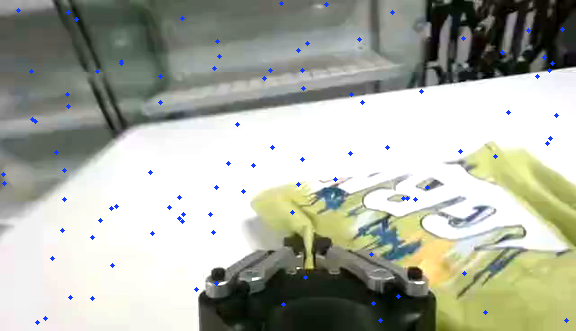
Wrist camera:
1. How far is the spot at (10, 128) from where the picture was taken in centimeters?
100.3 cm
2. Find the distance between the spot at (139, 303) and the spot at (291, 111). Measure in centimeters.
40.1 cm
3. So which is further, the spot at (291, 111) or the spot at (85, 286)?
the spot at (291, 111)
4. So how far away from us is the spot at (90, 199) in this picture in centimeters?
36.4 cm
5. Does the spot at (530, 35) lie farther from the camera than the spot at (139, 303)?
yes
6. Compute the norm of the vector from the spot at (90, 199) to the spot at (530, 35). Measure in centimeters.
162.4 cm
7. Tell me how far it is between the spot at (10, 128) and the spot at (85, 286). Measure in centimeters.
111.9 cm
